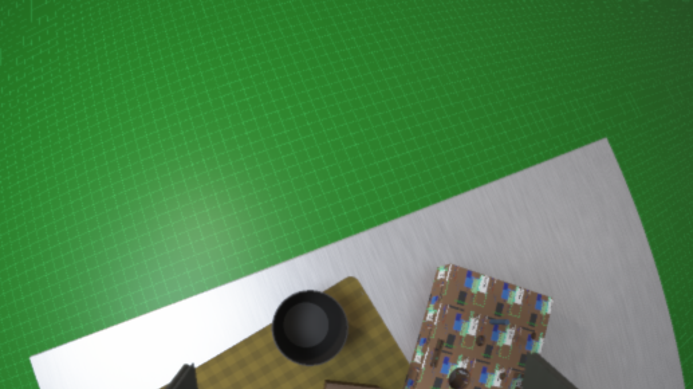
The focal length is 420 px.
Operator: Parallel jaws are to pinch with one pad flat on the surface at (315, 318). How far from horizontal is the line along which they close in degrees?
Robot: about 90 degrees
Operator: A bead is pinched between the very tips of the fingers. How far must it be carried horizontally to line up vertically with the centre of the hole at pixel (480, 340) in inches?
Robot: about 8.4 inches
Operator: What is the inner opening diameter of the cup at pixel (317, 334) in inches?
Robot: about 3.1 inches
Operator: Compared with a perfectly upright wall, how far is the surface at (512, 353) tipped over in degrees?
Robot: about 90 degrees
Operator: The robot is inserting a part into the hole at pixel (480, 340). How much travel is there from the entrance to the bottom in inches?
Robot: about 0.5 inches
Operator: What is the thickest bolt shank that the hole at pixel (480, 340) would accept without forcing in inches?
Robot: about 0.6 inches
